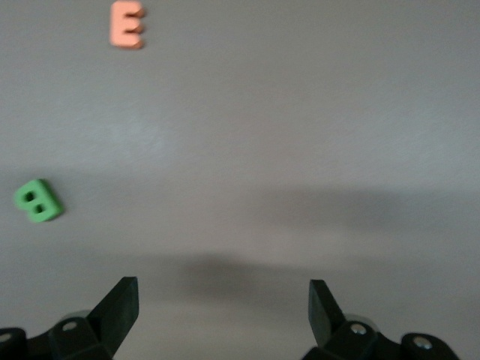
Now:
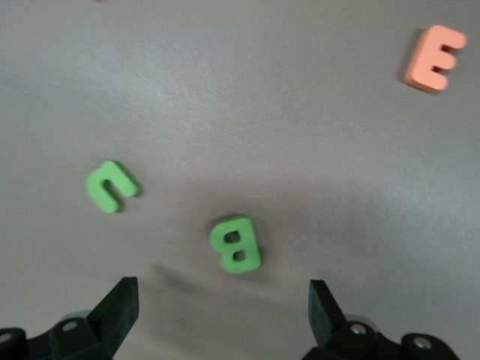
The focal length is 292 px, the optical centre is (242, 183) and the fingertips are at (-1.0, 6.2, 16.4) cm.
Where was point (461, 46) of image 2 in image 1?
[137, 11]
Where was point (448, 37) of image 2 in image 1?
[126, 7]
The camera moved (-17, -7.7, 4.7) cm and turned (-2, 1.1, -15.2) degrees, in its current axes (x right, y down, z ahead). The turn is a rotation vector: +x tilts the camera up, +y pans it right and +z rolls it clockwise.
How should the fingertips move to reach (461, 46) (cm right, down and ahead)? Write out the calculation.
In image 1: (137, 11)
Lens distortion: small
Without the rotation = (137, 11) rotated by (2, -1.1, 15.2) degrees = (180, -27)
Parallax in x = 180 - 461 = -281 px
Pixels from centre = 180 - 242 = -62 px
Depth = (focal length * move right - pixels from centre * move ahead) / parallax = (292 * (-17) - (-62) * 4.7) / (-281) = (-4964 - (-291.4)) / (-281) = -4672.6 / (-281) = 16.6 cm
Right of the camera ≈ 12.6 cm
Down from the camera ≈ -7.8 cm
Offset = (right, down, depth) - fingertips = (12.6, -7.8, 16.6) - (-1.0, 6.2, 16.4) = (13.6, -14.0, 0.2) cm
If I closed now, would that point be between the fingertips? no
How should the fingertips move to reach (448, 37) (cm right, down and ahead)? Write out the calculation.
In image 1: (126, 7)
Lens distortion: small
Without the rotation = (126, 7) rotated by (2, -1.1, 15.2) degrees = (170, -34)
Parallax in x = 170 - 448 = -278 px
Pixels from centre = 170 - 242 = -72 px
Depth = (focal length * move right - pixels from centre * move ahead) / parallax = (292 * (-17) - (-72) * 4.7) / (-278) = (-4964 - (-338.4)) / (-278) = -4625.6 / (-278) = 16.6 cm
Right of the camera ≈ 11.9 cm
Down from the camera ≈ -8.4 cm
Offset = (right, down, depth) - fingertips = (11.9, -8.4, 16.6) - (-1.0, 6.2, 16.4) = (12.9, -14.6, 0.2) cm
If I closed now, would that point be between the fingertips? no
